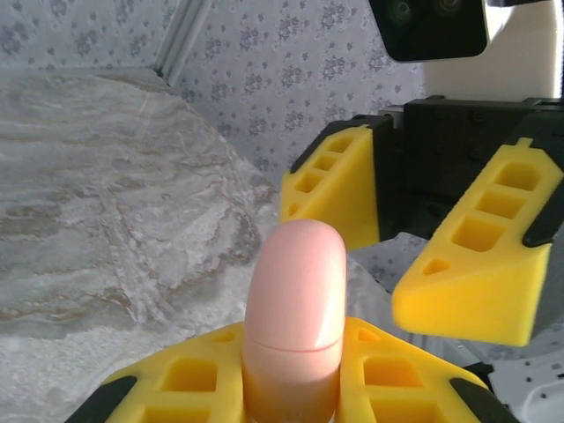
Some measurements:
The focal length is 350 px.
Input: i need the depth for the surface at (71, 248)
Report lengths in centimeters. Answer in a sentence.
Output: The distance from the camera to the surface at (71, 248) is 37.0 cm.
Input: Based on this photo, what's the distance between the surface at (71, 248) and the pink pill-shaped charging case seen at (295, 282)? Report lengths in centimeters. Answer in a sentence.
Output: The surface at (71, 248) and the pink pill-shaped charging case seen at (295, 282) sit about 38.0 cm from each other.
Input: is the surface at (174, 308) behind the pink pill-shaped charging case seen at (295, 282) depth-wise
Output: yes
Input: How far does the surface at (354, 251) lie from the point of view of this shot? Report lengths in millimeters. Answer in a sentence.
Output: From the viewpoint of this photo, the surface at (354, 251) is 753 mm away.
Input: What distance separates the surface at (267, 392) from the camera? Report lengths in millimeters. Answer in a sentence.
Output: From the lens, the surface at (267, 392) is about 64 mm away.
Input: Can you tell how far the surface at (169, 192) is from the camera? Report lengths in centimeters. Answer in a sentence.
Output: The surface at (169, 192) lies at roughly 51.2 cm from the camera.
